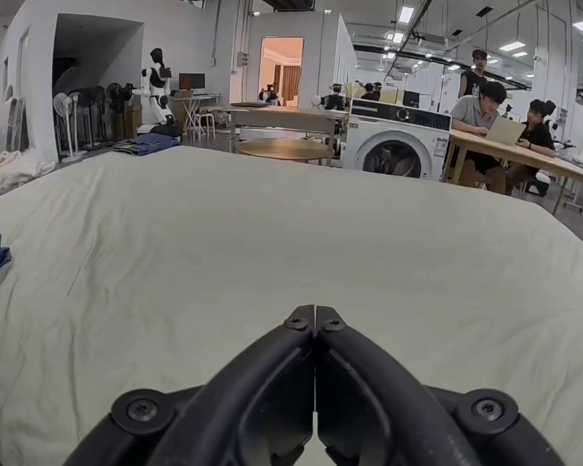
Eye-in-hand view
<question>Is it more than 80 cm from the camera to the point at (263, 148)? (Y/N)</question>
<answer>Y</answer>
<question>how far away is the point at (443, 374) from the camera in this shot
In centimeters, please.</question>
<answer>22.1</answer>
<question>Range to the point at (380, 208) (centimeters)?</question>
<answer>61.0</answer>
